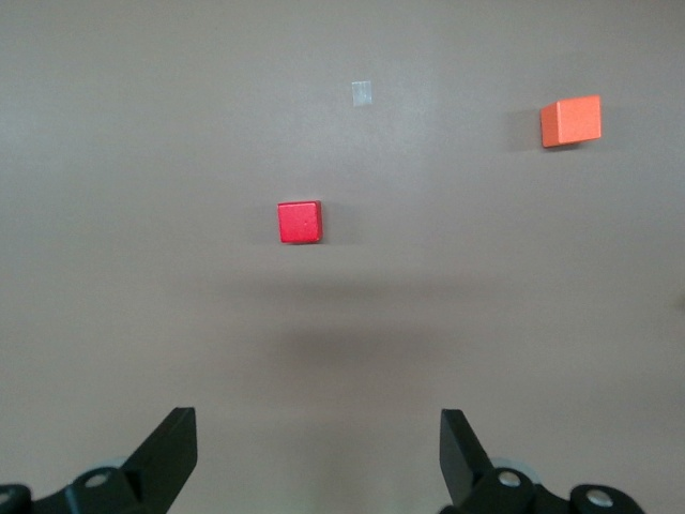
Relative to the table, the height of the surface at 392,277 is 0 centimetres.
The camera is 56 centimetres above the table.
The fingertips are 41 centimetres off the table.
